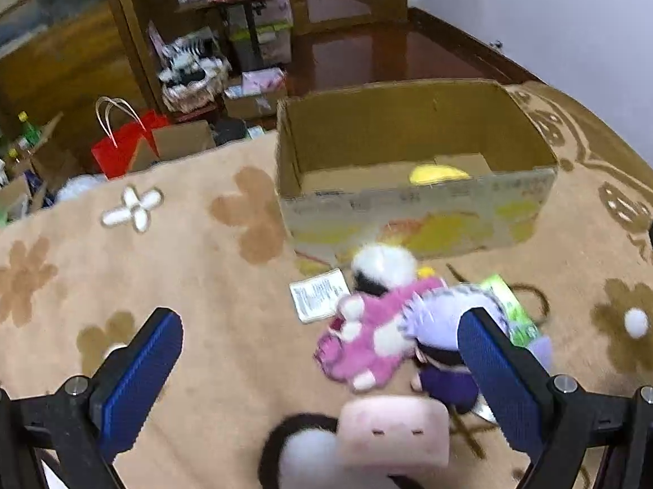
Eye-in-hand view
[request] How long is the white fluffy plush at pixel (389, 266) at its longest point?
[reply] About 5.5 cm
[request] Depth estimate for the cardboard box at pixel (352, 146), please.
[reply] About 39.3 cm
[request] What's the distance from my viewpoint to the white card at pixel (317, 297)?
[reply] About 31.5 cm
